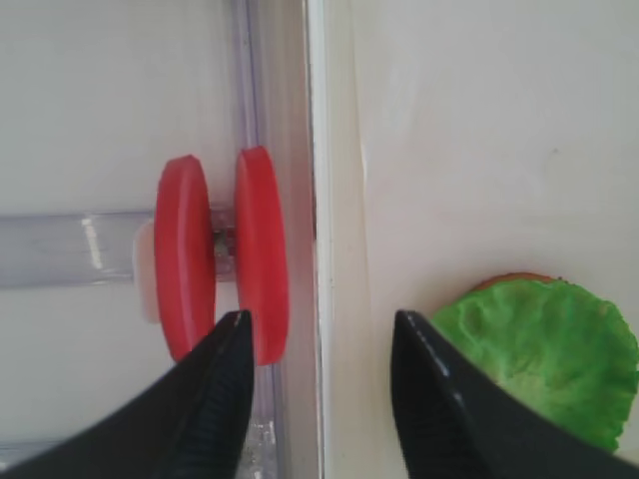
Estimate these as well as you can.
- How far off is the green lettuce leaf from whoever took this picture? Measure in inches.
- Approximately 9.4 inches.
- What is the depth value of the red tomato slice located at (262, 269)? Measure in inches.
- Close to 6.1 inches.
